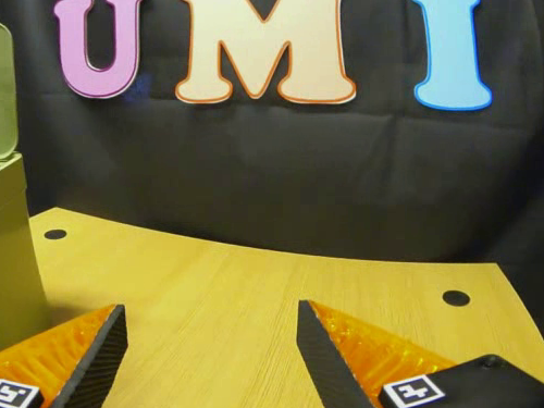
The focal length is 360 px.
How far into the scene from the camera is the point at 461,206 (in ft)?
2.14

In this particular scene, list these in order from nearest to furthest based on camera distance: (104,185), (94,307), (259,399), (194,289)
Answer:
(259,399) → (94,307) → (194,289) → (104,185)

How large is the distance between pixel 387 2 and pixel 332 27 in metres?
0.13

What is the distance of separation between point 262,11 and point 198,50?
0.16 meters

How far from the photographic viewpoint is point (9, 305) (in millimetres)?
282

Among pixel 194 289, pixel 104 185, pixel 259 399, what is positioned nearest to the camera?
pixel 259 399

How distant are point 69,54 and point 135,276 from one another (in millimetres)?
631

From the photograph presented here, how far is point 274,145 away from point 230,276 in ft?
0.97

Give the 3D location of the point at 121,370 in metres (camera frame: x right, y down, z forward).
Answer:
(-0.172, 0.238, 0.367)

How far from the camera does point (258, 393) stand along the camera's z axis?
363 millimetres

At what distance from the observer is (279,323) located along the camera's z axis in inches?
19.85

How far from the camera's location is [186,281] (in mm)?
598

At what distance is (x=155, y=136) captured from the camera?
0.73 m

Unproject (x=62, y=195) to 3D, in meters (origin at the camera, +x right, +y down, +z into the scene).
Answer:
(-0.556, -0.020, 0.843)

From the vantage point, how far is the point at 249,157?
0.71 metres

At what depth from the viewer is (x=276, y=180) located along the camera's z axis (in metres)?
0.71

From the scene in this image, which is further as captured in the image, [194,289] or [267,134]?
[267,134]

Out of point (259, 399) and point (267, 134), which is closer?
point (259, 399)

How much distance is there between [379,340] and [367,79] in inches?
23.73

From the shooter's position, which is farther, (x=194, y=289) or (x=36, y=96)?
(x=36, y=96)

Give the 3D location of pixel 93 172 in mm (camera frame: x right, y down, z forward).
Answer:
(-436, -85, 799)

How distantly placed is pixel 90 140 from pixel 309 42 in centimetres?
56.5

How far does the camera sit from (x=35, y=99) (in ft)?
2.52
